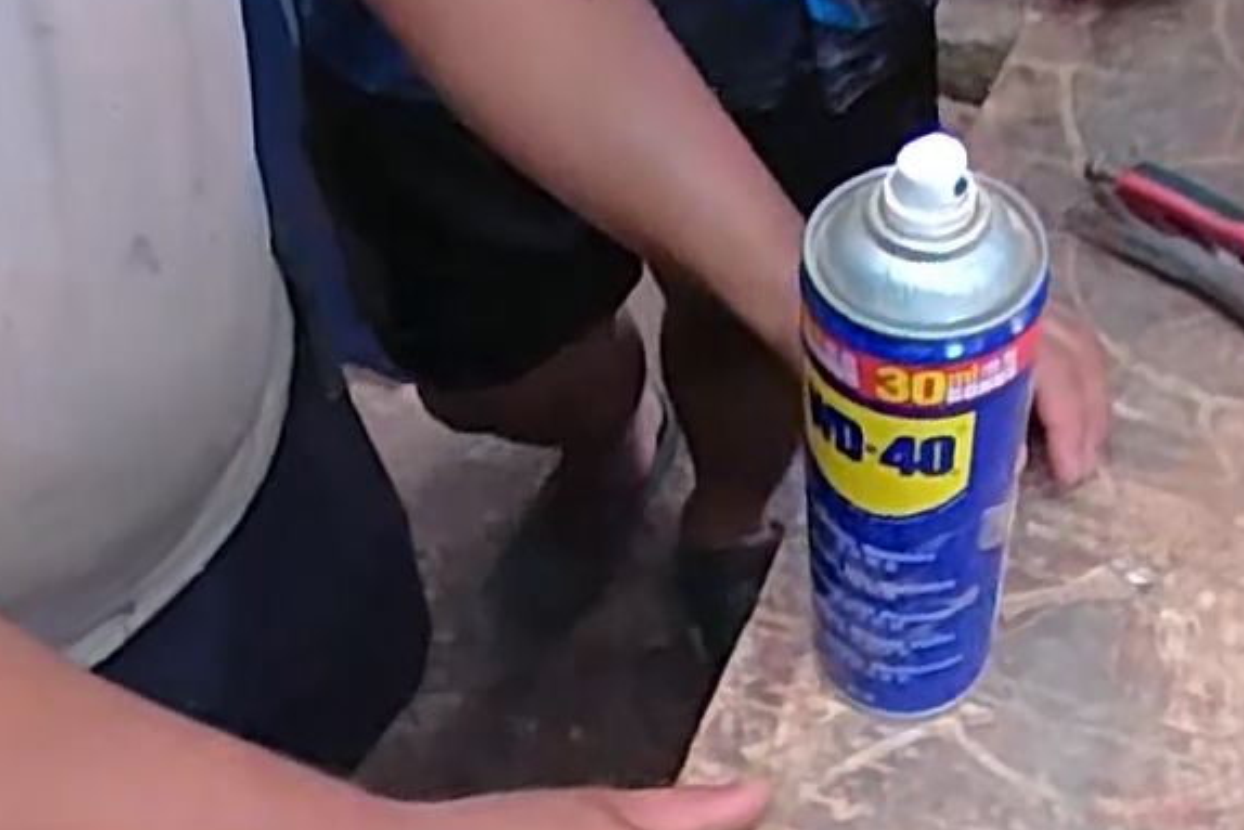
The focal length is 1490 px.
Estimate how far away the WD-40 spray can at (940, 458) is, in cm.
44.3
